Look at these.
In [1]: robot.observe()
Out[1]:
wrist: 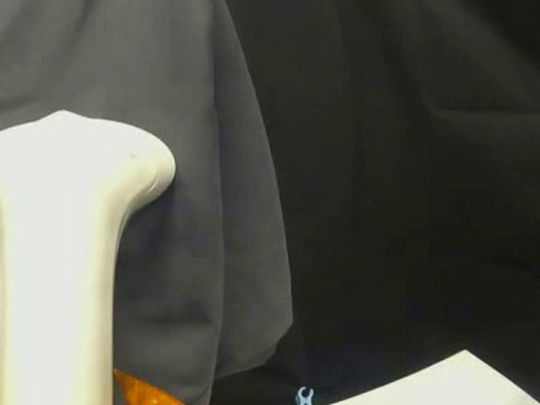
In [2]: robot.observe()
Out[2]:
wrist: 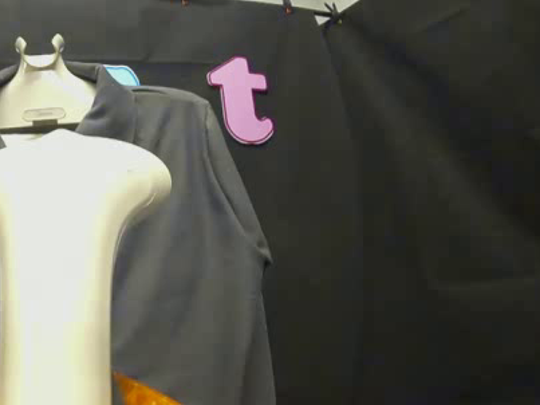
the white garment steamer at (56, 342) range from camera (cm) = 10.8
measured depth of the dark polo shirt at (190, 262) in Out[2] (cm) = 46.5
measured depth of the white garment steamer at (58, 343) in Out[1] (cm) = 10.7
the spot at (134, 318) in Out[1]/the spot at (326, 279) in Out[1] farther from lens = spot at (326, 279) in Out[1]
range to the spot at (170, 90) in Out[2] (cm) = 54.2
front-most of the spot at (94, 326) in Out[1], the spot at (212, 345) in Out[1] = spot at (94, 326) in Out[1]
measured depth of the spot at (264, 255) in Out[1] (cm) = 35.1
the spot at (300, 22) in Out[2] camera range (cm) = 148.1
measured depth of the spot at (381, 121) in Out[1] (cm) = 108.9
